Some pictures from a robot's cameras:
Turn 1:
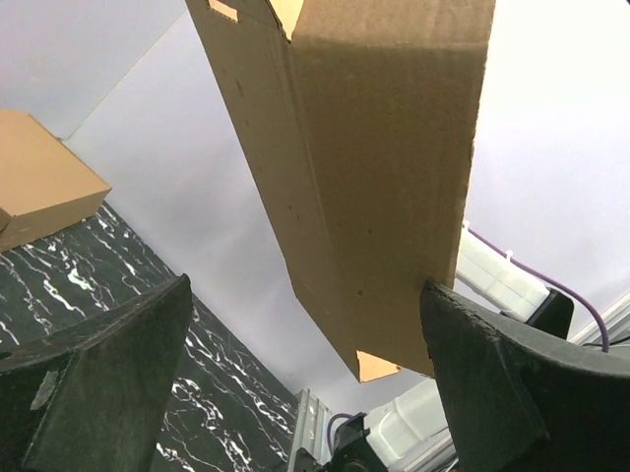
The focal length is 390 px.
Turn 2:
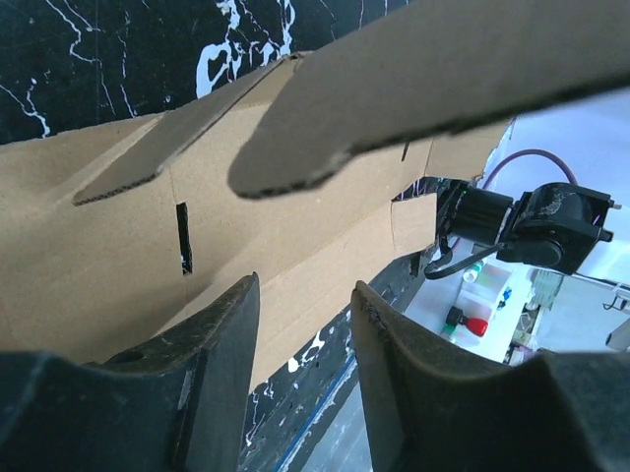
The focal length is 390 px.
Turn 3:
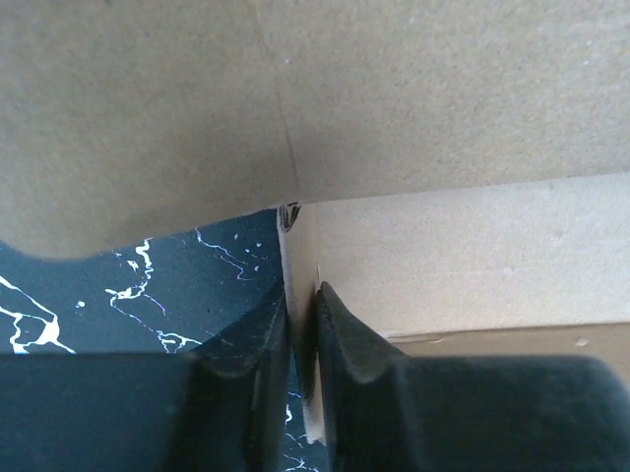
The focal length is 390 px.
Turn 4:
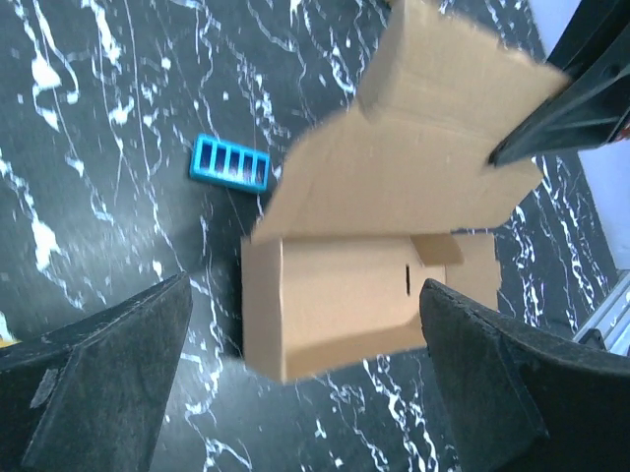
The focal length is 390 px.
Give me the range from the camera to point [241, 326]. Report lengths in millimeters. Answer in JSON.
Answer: {"value_mm": 293}
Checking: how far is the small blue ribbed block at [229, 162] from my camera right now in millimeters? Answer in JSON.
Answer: {"value_mm": 290}
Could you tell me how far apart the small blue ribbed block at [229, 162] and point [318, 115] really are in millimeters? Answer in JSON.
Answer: {"value_mm": 111}
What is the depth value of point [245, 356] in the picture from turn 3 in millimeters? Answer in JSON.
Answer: {"value_mm": 75}
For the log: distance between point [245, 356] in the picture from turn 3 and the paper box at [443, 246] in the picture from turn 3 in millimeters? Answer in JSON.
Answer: {"value_mm": 100}
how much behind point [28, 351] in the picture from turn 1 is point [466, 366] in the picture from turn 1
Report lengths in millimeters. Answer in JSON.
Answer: {"value_mm": 27}
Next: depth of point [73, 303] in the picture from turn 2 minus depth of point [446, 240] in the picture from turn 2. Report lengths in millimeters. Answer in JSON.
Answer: {"value_mm": -355}
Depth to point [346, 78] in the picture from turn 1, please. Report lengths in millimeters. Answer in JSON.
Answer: {"value_mm": 97}
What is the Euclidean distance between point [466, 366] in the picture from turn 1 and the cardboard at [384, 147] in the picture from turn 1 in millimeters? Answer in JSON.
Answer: {"value_mm": 64}
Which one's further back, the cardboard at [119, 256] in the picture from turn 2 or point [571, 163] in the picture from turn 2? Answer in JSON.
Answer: {"value": "point [571, 163] in the picture from turn 2"}
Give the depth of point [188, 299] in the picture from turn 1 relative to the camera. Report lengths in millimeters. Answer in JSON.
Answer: {"value_mm": 148}
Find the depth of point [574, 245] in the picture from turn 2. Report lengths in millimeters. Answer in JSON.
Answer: {"value_mm": 370}
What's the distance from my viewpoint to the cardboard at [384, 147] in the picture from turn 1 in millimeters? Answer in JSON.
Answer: {"value_mm": 107}
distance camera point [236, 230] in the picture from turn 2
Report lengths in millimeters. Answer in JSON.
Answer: {"value_mm": 153}
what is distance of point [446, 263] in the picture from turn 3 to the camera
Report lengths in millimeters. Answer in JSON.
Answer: {"value_mm": 153}
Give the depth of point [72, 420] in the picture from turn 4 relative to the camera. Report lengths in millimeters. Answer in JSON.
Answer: {"value_mm": 75}
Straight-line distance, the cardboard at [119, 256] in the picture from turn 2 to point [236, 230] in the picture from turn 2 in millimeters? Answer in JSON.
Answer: {"value_mm": 47}
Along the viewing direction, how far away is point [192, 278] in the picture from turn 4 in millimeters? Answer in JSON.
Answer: {"value_mm": 278}
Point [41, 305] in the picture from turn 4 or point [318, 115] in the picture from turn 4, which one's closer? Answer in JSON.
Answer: {"value": "point [41, 305] in the picture from turn 4"}
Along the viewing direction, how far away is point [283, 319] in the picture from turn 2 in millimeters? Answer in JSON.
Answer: {"value_mm": 211}
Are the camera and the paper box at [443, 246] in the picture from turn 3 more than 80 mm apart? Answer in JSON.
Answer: {"value": true}
